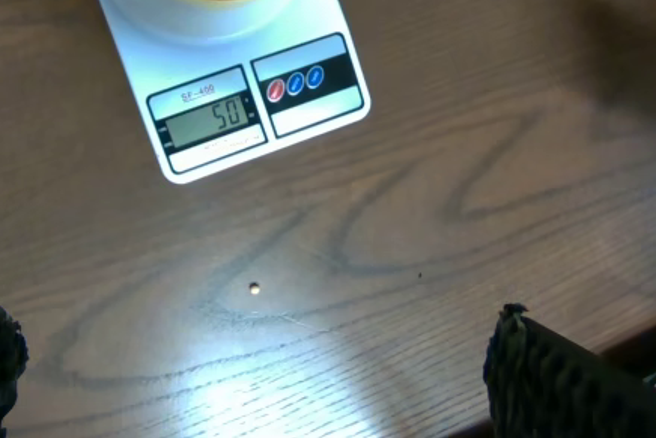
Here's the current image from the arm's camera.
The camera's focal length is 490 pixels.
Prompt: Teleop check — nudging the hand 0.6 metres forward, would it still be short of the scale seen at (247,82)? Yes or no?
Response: no

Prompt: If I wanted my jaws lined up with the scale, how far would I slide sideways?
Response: 0.008 metres left to line up with the scale.

